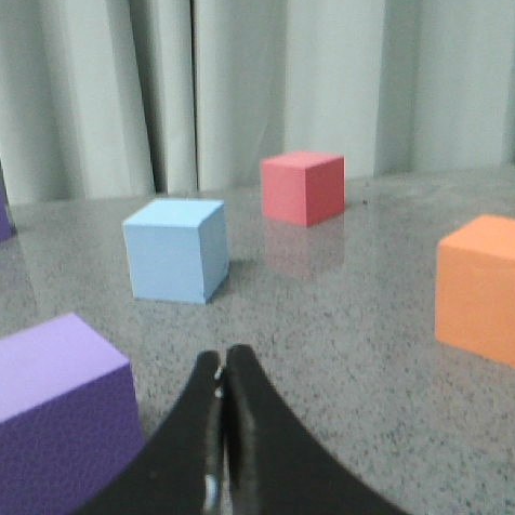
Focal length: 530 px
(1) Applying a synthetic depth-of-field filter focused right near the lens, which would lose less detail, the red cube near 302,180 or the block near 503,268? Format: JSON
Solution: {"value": "the block"}
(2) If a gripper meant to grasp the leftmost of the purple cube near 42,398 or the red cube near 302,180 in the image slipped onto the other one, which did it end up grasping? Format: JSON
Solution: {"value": "the red cube"}
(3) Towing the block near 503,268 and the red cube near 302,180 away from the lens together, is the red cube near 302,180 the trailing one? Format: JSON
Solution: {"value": "no"}
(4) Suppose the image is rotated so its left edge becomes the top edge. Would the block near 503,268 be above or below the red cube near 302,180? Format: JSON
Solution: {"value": "below"}
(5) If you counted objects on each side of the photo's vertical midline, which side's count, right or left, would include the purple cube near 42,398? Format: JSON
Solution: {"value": "left"}
